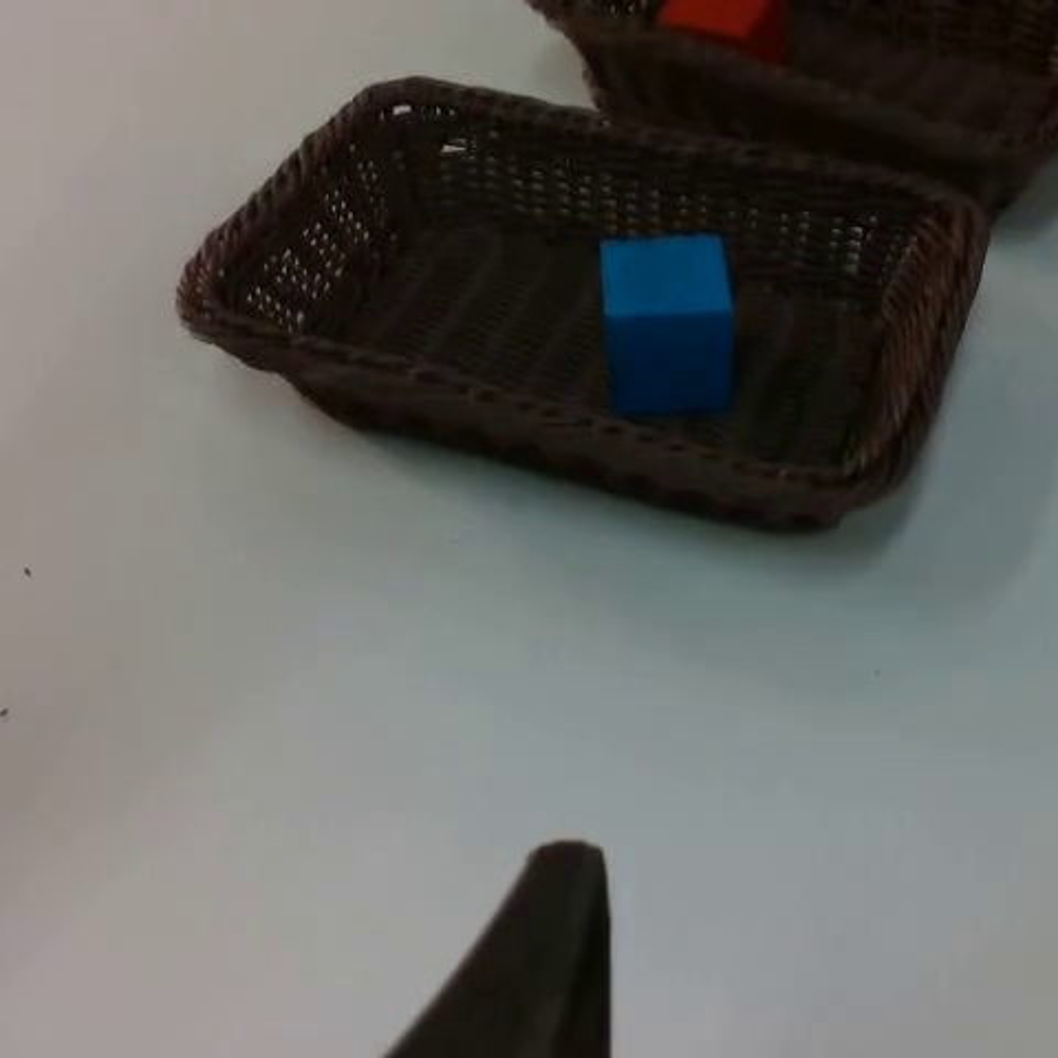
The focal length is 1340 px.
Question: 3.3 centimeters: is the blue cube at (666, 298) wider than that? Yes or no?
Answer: Yes

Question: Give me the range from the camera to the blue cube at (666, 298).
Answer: 0.514 meters

